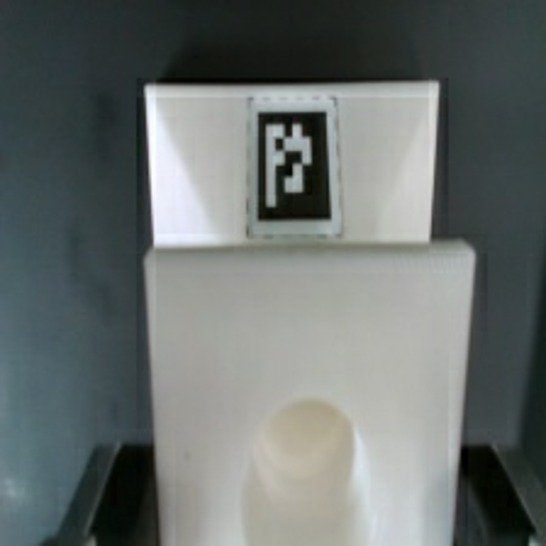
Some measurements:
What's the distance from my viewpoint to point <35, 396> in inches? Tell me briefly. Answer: The depth is 5.6 inches.
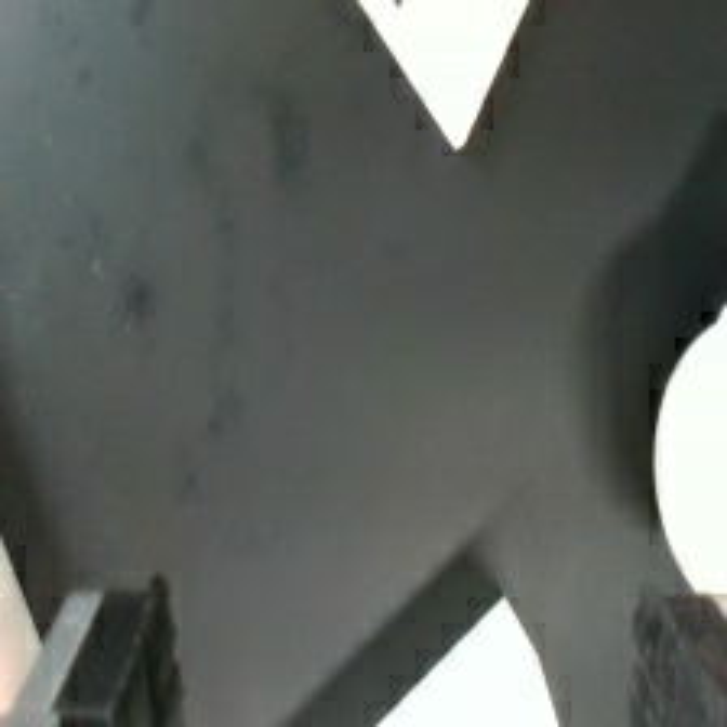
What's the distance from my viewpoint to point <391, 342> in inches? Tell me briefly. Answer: The depth is 7.4 inches.
